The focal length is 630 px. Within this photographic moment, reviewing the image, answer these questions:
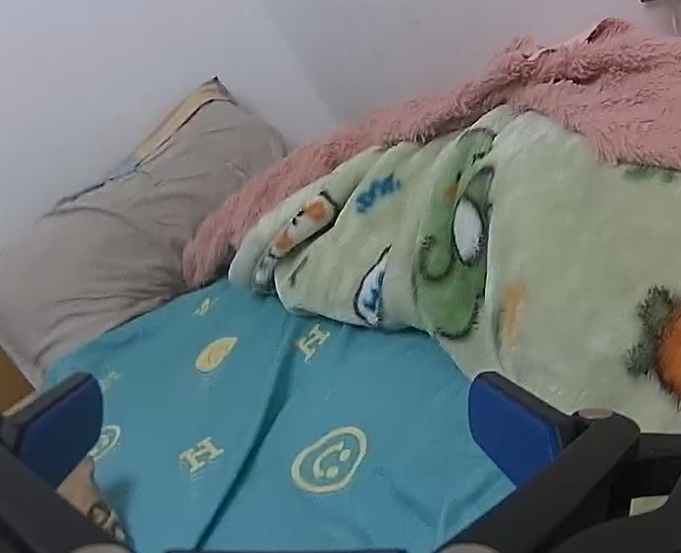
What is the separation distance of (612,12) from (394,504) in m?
0.541

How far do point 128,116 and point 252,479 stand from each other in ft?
3.185

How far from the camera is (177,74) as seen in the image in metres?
1.297

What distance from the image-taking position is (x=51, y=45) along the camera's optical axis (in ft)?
3.875

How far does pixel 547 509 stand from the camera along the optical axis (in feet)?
0.218

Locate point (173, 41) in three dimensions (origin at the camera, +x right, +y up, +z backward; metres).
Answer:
(-0.363, 0.517, -1.281)

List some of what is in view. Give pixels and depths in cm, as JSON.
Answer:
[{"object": "pink fleece", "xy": [572, 79], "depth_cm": 46.2}, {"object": "grey pillow", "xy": [124, 248], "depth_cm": 109.7}, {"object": "bedsheet", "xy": [276, 434], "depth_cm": 60.8}, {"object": "green cartoon blanket", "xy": [614, 299], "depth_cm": 27.1}]

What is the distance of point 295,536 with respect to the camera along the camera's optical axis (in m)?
0.466

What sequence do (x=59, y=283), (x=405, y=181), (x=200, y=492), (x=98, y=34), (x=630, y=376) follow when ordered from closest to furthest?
(x=630, y=376), (x=200, y=492), (x=405, y=181), (x=59, y=283), (x=98, y=34)

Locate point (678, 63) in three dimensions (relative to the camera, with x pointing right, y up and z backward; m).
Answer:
(0.226, 0.135, -0.354)

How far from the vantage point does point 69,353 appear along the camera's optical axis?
3.186 ft

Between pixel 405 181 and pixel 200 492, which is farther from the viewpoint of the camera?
pixel 405 181

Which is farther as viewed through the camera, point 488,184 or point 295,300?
point 295,300

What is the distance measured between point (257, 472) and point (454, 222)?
0.287m

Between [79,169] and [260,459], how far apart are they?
3.016ft

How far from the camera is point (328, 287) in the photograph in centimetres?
69.4

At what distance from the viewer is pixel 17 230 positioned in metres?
1.220

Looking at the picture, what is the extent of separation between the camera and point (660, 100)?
13.55 inches
